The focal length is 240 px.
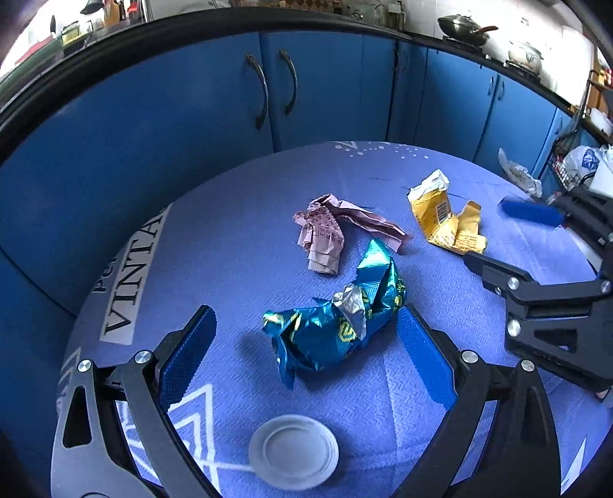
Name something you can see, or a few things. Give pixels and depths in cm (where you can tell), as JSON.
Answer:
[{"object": "white plastic lid", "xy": [293, 452]}, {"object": "blue tablecloth", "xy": [238, 245], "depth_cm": 16.4}, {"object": "torn yellow packet", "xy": [444, 226], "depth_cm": 15.3}, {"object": "crumpled teal foil wrapper", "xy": [337, 326], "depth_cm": 10.0}, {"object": "crumpled pink paper", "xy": [326, 234], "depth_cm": 14.6}]

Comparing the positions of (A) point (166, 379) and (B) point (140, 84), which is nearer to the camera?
(A) point (166, 379)

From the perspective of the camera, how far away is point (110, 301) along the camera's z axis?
5.23 inches

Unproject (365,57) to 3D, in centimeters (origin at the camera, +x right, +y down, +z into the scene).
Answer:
(15.8, -49.6, 46.0)

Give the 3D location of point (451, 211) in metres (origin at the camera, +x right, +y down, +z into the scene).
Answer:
(0.111, -0.027, 0.155)

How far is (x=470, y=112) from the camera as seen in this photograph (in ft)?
2.775

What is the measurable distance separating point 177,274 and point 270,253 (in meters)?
0.069

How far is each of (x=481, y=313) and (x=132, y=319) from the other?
23.7cm

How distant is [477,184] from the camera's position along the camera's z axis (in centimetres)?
20.8

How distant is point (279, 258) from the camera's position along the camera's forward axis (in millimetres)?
156

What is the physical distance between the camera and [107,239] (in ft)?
0.566

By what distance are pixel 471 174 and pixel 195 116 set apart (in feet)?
1.044

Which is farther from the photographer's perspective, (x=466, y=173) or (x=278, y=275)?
(x=466, y=173)

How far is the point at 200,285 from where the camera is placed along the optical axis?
14.4 cm

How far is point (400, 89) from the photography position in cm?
82.0

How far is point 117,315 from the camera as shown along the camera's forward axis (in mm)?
127

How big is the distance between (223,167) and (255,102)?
99 millimetres

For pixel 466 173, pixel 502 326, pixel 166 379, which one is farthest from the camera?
pixel 466 173
